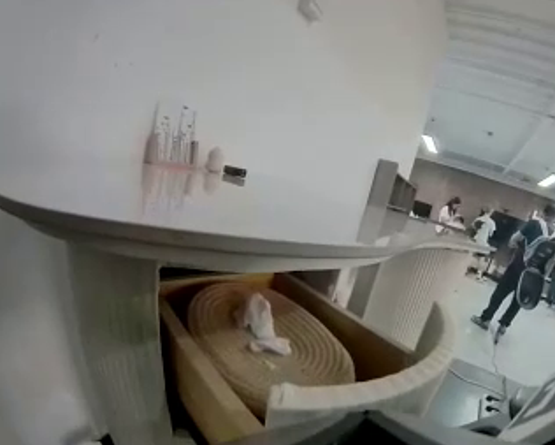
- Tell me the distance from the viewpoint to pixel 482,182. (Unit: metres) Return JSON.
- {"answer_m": 3.748}
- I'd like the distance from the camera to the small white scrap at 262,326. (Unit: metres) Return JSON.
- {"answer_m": 0.270}
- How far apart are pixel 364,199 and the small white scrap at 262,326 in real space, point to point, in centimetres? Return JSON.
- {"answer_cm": 141.0}
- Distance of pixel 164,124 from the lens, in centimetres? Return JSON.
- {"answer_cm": 57.2}
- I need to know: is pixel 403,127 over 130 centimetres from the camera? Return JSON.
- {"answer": true}
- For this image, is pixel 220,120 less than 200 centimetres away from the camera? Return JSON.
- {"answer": true}
